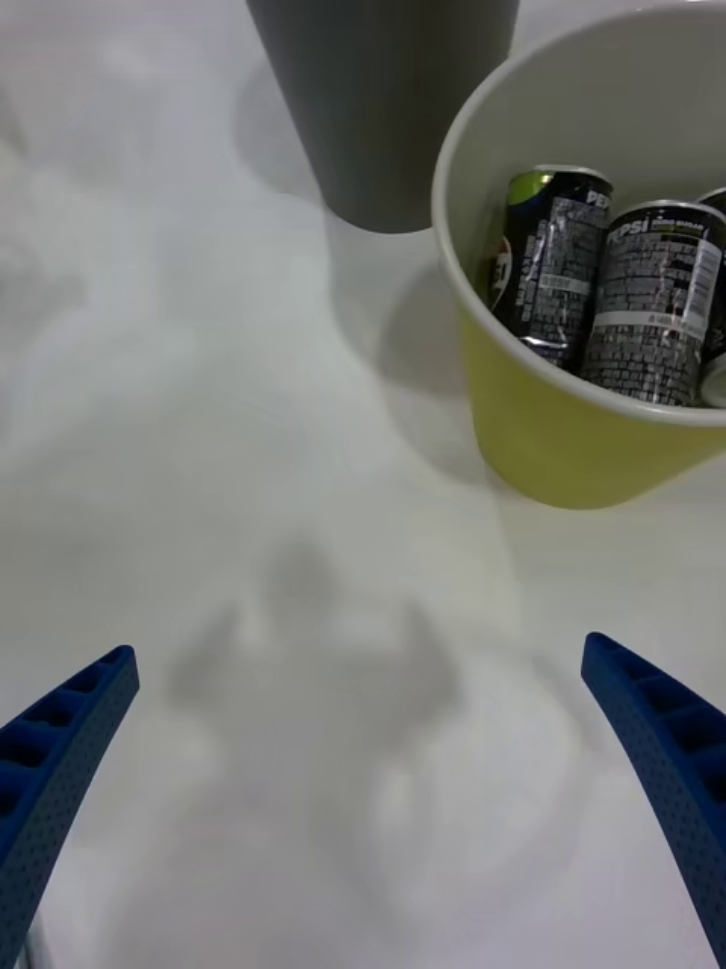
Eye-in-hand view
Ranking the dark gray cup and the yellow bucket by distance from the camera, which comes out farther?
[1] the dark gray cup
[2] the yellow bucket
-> 1
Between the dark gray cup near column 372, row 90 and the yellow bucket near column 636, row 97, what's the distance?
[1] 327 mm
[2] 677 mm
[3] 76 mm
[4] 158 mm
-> 4
